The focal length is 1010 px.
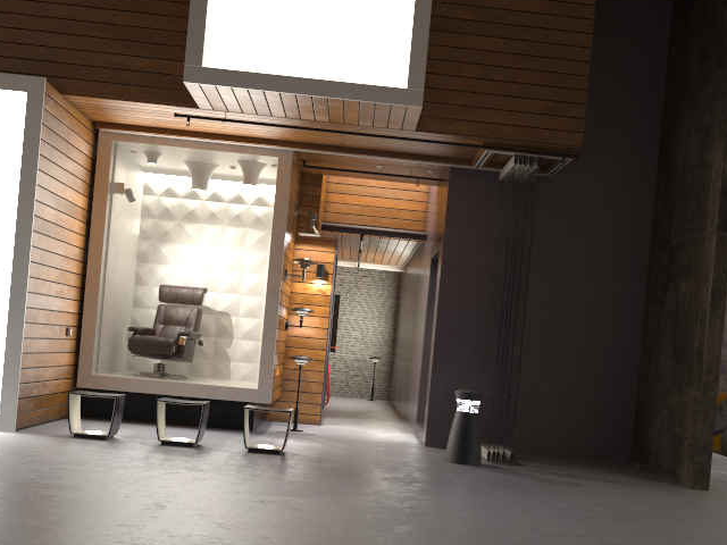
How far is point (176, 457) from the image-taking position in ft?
26.2

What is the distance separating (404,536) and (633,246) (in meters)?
6.43

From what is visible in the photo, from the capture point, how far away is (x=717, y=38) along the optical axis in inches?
374

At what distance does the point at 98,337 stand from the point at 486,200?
439cm

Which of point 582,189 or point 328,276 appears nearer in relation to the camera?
point 582,189

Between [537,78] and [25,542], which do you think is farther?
[537,78]

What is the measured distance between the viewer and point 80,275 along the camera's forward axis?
10566 mm

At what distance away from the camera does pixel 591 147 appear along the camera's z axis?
1099 centimetres

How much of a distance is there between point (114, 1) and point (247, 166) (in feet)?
7.59

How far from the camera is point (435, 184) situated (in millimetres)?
12368

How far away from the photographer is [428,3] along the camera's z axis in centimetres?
868

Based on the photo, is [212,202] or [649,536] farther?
[212,202]

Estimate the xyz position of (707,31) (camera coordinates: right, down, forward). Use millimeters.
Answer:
(3329, -2331, 9826)

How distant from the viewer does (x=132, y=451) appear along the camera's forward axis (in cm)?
813

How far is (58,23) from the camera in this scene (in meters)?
9.56

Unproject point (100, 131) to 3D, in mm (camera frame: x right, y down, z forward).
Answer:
(-2724, -1455, 10769)

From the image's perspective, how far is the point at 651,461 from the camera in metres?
10.0

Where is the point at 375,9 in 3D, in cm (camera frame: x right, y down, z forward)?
(13, -264, 1042)

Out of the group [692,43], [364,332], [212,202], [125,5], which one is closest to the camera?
[125,5]

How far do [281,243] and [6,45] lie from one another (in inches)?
125

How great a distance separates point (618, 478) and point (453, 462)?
1.54m

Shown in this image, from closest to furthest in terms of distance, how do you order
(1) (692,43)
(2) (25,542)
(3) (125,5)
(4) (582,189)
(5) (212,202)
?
1. (2) (25,542)
2. (3) (125,5)
3. (1) (692,43)
4. (4) (582,189)
5. (5) (212,202)

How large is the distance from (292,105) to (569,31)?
109 inches
